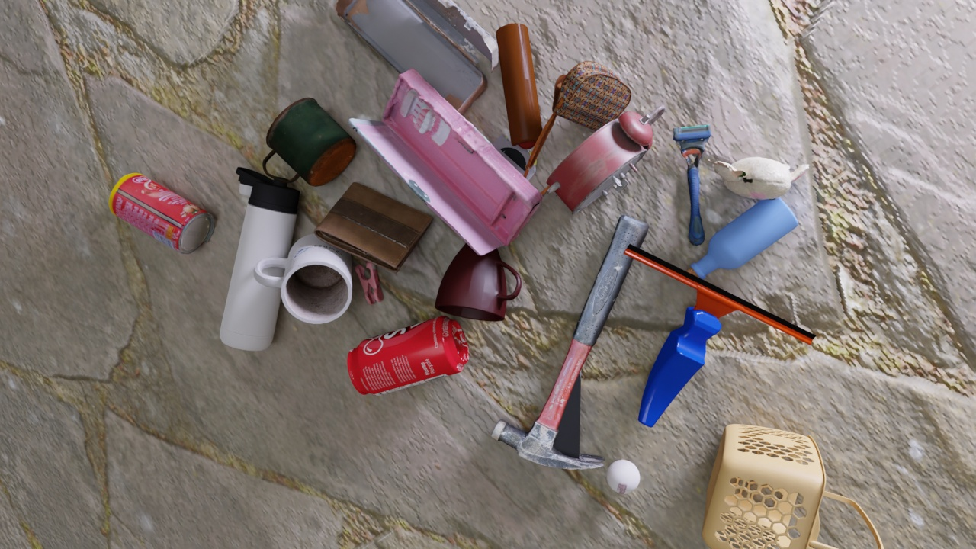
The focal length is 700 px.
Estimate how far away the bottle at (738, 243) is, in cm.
80.6
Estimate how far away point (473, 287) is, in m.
0.810
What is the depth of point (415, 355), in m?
0.851
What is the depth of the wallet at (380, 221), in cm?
88.4
